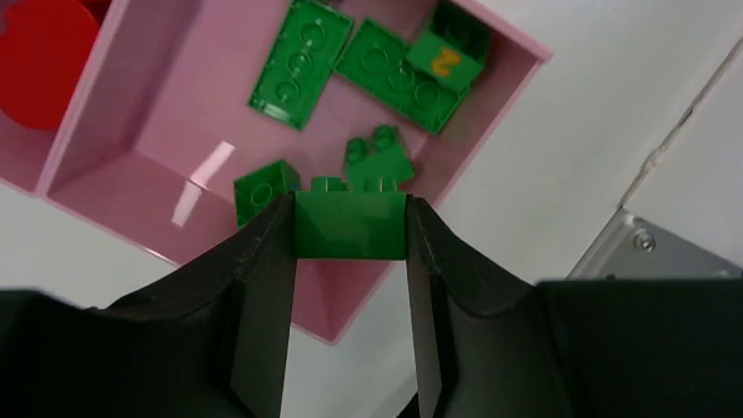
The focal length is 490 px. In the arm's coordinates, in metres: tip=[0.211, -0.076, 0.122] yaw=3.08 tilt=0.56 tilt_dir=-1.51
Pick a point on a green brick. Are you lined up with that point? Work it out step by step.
Green brick: pixel (312, 34)
Going straight down, the gripper lands at: (352, 207)
Error right in the picture: about -0.032 m
Error up in the picture: about 0.041 m
Picture right, in the arm's axes = (cos(yaw), sin(yaw)) = (cos(3.08), sin(3.08)) = (-0.998, 0.062)
Picture up, in the arm's axes = (-sin(yaw), cos(yaw)) = (-0.062, -0.998)
Move = error right * picture right + error up * picture up = -0.032 * (-0.998, 0.062) + 0.041 * (-0.062, -0.998) = (0.029, -0.043) m
Target = tip + move = (0.211, -0.076) + (0.029, -0.043) = (0.240, -0.119) m
Length of the move = sqrt(0.029^2 + (-0.043)^2) = 0.052 m
Lined up (within 0.02 m)? 0.052 >= 0.02, so no
